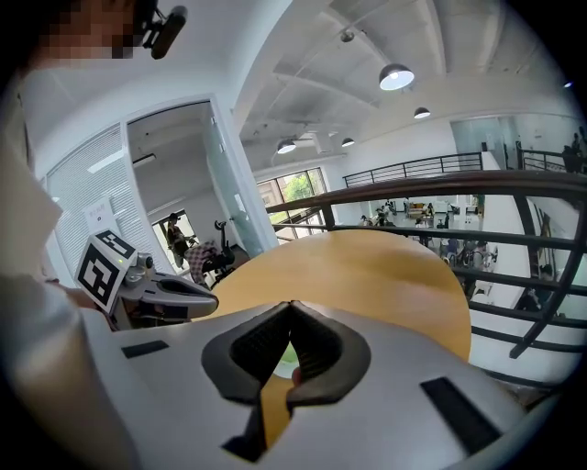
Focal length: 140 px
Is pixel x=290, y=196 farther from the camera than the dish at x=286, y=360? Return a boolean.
true

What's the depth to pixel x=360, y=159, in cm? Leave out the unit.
548.3

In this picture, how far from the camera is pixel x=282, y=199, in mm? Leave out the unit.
5229

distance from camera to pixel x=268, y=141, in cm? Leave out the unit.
416.5

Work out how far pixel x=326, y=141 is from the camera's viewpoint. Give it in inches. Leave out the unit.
150.2

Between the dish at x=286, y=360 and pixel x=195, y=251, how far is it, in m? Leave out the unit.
2.777

